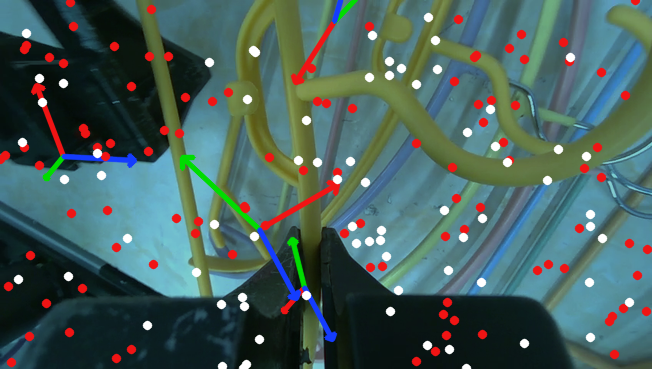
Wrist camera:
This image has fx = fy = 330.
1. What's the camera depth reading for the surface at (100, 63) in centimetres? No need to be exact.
13 cm
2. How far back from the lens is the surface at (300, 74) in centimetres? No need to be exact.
10 cm
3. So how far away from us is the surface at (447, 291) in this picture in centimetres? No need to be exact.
22 cm
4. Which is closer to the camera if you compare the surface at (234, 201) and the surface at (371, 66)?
The surface at (371, 66)
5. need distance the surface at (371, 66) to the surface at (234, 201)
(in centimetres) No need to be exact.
13 cm
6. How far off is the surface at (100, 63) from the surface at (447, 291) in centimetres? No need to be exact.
23 cm
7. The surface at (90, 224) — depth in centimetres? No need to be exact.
30 cm
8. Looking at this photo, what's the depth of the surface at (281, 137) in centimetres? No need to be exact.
22 cm
